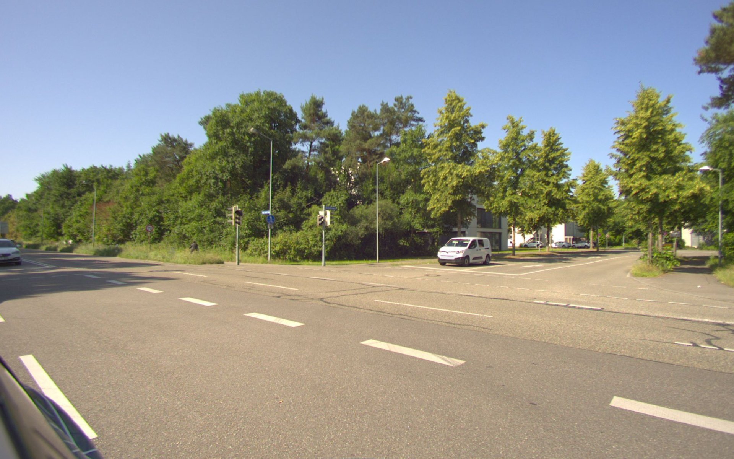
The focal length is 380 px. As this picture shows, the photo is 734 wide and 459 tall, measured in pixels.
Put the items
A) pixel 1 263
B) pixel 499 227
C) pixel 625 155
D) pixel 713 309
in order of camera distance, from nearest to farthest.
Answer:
pixel 713 309 < pixel 1 263 < pixel 625 155 < pixel 499 227

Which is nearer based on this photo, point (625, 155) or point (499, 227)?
point (625, 155)

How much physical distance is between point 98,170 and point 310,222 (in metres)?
71.4

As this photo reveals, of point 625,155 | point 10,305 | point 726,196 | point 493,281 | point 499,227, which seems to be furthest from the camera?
point 499,227

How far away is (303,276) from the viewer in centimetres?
1628

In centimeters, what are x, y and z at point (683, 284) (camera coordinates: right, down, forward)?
(1301, 222, 1541)

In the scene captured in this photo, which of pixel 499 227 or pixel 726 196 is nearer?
pixel 726 196

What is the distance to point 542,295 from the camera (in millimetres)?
11172

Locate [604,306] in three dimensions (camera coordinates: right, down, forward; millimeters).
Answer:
(5814, 1823, 9134)

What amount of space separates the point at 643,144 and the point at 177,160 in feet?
163

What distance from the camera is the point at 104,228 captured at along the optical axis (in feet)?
168

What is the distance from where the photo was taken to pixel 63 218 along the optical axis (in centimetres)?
7143

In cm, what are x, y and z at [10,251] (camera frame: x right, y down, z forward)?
(-1884, 123, 2046)

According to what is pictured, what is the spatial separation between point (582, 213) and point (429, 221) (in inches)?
1362

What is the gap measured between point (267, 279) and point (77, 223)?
62018mm

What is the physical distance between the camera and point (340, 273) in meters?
18.7

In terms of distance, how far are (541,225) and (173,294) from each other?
1866 inches

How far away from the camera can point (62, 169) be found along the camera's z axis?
74.3 metres

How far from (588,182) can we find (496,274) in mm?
43229

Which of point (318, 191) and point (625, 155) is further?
point (318, 191)

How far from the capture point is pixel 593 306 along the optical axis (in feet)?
29.8

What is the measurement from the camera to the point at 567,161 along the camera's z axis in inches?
1757

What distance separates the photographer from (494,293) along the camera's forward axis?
11.3 meters
